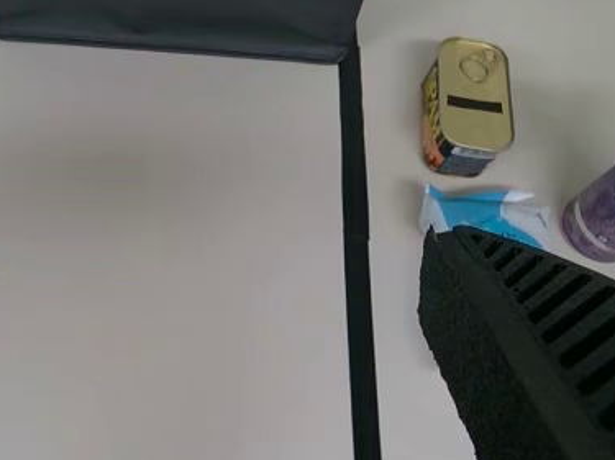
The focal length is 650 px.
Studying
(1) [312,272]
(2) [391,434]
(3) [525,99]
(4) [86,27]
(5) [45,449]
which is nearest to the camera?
(5) [45,449]

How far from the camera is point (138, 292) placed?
0.44 meters

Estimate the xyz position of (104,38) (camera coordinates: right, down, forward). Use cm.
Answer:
(-16.5, -15.6, 50.4)

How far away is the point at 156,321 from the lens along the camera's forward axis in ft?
1.41

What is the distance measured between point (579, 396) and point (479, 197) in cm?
40.8

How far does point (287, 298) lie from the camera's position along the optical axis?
45.2 centimetres

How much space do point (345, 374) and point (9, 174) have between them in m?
0.28

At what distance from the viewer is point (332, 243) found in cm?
47.4

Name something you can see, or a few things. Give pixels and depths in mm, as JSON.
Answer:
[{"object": "blue-white packet", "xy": [487, 213], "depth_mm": 451}, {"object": "black strip", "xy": [363, 306], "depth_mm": 459}]

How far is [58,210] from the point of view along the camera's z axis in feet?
1.47

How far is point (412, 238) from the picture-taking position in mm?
486

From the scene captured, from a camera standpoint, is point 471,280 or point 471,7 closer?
point 471,280

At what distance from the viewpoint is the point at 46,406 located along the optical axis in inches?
15.65

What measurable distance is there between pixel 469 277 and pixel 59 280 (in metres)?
0.38

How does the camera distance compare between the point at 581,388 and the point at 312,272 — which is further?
the point at 312,272

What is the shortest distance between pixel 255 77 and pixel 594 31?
0.32 meters

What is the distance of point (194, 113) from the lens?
499 mm

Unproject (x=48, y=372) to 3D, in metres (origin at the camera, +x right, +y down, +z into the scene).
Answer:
(-0.168, 0.092, 0.406)
